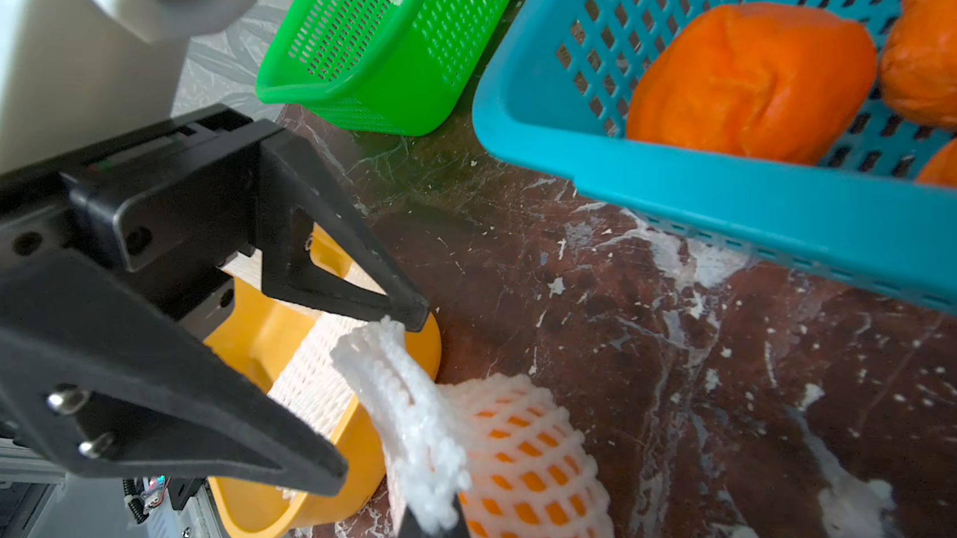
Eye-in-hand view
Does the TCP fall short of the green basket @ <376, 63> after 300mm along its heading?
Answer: no
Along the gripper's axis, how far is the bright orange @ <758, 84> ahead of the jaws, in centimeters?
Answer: About 7.4cm.
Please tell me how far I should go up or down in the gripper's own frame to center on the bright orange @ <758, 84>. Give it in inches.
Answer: Move the gripper 3.5in up.
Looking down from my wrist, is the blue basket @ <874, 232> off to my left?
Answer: no
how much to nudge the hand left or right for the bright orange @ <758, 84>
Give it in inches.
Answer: 4.1in to the right, approximately.
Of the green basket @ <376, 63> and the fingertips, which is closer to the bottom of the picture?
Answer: The fingertips are nearer the bottom of the picture than the green basket @ <376, 63>.
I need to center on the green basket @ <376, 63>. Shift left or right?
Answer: The green basket @ <376, 63>? left.
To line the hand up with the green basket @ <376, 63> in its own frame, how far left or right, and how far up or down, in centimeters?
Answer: It's 3.8cm to the left and 10.0cm up in the gripper's frame.
